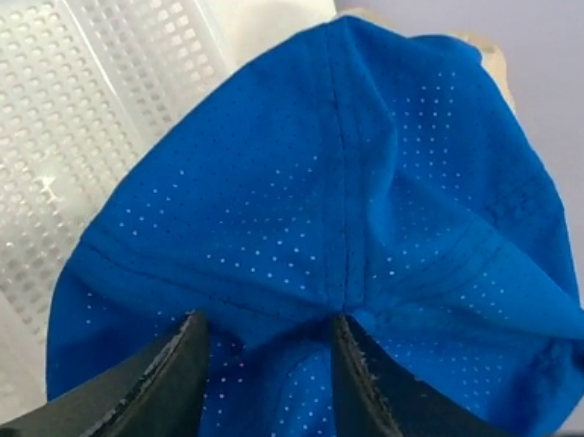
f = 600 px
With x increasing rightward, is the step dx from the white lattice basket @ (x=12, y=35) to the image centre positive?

yes

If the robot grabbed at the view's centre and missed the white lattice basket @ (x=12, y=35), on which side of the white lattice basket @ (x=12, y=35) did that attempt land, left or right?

right

